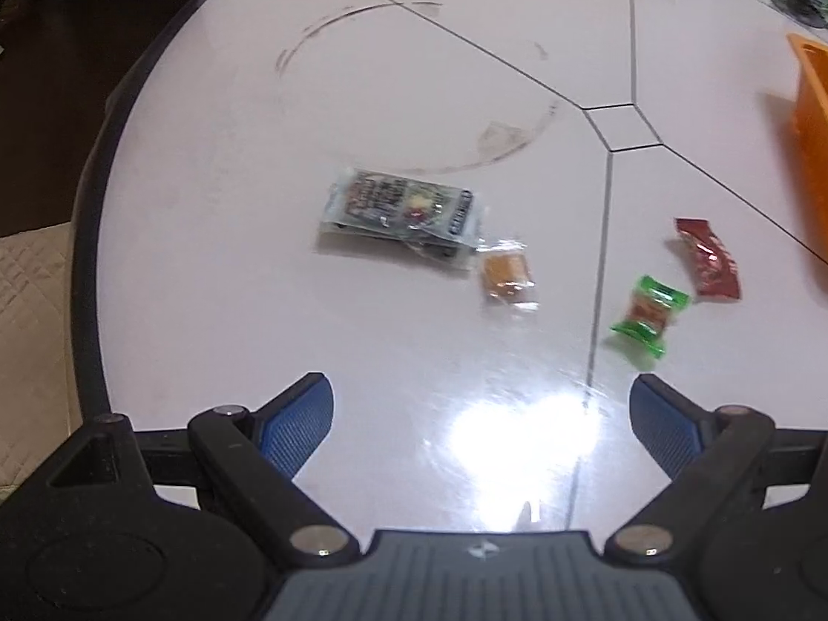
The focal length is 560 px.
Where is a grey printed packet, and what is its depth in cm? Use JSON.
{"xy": [398, 209], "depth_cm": 29.2}
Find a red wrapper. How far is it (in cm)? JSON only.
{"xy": [708, 259], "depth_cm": 30.9}
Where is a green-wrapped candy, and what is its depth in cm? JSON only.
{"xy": [649, 316], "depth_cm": 27.8}
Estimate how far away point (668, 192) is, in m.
0.355
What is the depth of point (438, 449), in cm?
24.4
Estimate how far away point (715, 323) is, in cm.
29.8
